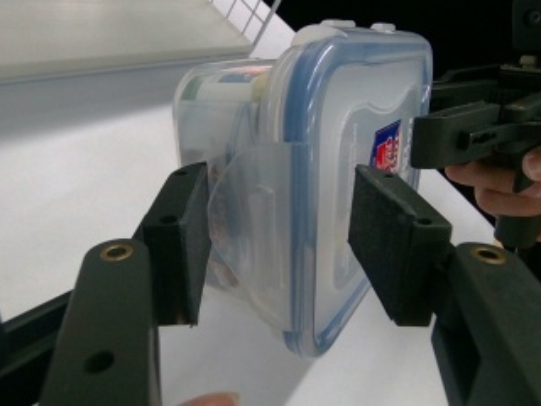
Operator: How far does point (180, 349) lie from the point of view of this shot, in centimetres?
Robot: 17.1 centimetres
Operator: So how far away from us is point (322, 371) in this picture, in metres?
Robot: 0.204 metres
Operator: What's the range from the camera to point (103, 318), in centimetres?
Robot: 5.6 centimetres
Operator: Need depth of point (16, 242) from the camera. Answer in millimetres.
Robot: 161 millimetres
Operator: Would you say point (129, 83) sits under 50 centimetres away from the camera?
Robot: yep
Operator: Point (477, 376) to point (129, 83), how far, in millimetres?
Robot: 270 millimetres
